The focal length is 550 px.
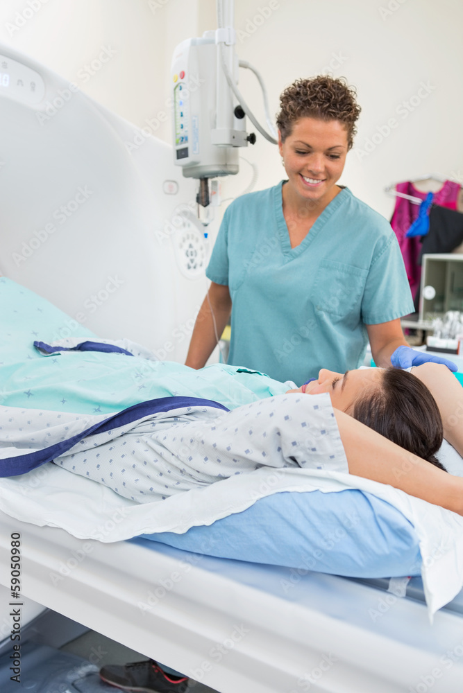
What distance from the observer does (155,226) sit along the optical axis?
1775 millimetres

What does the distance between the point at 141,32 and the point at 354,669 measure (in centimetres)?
408

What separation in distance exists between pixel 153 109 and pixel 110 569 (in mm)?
3746

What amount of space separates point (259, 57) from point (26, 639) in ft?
13.3

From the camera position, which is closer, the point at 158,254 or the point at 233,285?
the point at 233,285

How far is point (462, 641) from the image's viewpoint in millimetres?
603

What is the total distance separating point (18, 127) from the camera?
1.57 m

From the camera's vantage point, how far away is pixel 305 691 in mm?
644

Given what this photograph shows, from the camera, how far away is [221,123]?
1.55 meters

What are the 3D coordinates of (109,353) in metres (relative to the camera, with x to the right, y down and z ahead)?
(-0.31, 0.02, 1.38)

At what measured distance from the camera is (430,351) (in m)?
2.03

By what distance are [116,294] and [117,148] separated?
0.44m

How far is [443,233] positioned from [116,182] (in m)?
2.47

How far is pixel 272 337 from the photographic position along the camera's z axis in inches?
55.2

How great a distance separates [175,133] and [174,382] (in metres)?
0.90

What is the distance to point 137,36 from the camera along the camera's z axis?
373cm

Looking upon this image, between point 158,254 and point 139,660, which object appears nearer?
point 139,660

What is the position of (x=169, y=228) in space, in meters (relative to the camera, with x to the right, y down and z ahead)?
(-0.20, -0.39, 1.81)

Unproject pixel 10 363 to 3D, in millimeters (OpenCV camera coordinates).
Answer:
(-508, 39, 1275)

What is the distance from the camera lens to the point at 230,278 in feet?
4.84

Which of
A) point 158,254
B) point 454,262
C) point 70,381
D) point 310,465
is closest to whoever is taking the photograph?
point 310,465

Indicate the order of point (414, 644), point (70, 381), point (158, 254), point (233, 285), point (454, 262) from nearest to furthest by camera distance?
point (414, 644) → point (70, 381) → point (233, 285) → point (158, 254) → point (454, 262)

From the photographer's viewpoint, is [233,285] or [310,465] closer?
[310,465]
